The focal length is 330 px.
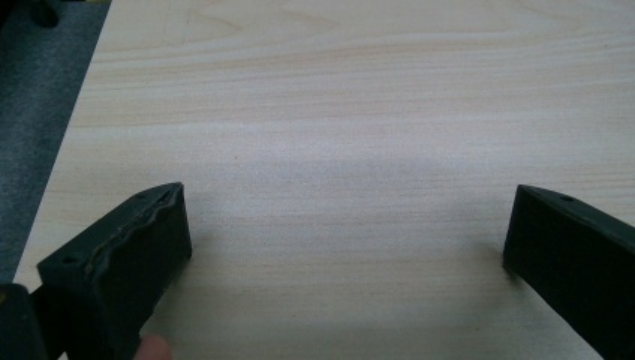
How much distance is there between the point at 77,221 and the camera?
0.325ft

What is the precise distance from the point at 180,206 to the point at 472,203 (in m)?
0.085

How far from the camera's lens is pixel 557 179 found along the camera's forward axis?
0.345 feet

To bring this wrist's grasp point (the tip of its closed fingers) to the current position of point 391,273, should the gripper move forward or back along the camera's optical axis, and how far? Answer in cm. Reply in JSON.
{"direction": "back", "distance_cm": 2.1}

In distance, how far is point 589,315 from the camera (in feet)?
0.204

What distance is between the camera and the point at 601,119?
116 mm

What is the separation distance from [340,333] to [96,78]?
0.127 m

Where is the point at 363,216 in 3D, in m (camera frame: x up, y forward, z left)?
(-0.011, 0.100, -0.014)

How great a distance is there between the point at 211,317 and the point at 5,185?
0.916 metres

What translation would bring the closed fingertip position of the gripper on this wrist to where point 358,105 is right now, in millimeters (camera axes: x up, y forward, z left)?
(35, 5, -5)

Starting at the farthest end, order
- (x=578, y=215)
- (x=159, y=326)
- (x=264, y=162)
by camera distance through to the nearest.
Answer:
1. (x=264, y=162)
2. (x=159, y=326)
3. (x=578, y=215)

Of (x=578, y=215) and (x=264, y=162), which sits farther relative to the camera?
(x=264, y=162)

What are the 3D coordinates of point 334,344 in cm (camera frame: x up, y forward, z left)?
(-4.3, 8.4, -0.4)

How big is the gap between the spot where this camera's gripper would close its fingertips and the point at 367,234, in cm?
1.9

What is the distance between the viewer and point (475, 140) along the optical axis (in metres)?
0.112

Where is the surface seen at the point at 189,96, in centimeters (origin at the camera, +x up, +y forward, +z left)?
(3.1, 12.1, 4.8)

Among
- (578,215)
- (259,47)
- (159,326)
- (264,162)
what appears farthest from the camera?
(259,47)

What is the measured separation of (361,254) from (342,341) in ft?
0.078

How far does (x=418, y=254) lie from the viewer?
0.095m

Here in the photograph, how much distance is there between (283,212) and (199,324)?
3.8 cm

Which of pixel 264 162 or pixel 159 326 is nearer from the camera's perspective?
pixel 159 326

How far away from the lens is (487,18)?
14.0cm

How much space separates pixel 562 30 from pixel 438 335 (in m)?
0.137

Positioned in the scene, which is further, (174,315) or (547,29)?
(547,29)

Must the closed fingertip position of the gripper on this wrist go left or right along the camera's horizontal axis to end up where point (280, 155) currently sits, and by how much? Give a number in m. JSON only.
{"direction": "left", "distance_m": 0.022}

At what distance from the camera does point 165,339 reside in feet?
0.278

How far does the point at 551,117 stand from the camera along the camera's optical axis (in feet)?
0.382
